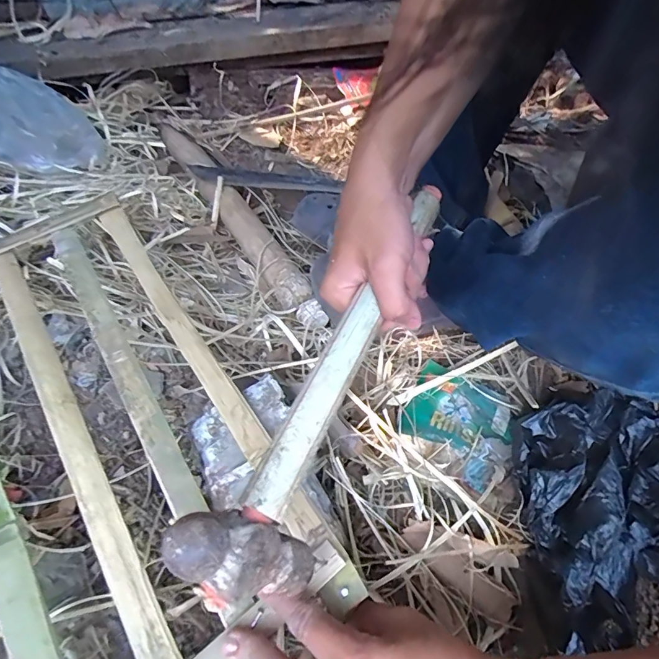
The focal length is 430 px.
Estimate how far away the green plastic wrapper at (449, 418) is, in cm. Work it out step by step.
Edge pixels: (404, 406), (510, 460)
Actual size parallel to the image plane ≈ 12.2 cm
Size in pixels = √((510 - 404)² + (460 - 406)²) = 119 px
Distance from the camera = focal length × actual size / size in pixels = 430 × 12.2 / 119 = 44.1 cm
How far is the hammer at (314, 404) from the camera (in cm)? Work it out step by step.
Edge pixels: (437, 197), (164, 565)
Actual size parallel to the image plane ≈ 28.7 cm
Size in pixels = √((437 - 164)² + (565 - 197)²) = 458 px
Distance from the camera = focal length × actual size / size in pixels = 430 × 28.7 / 458 = 26.9 cm
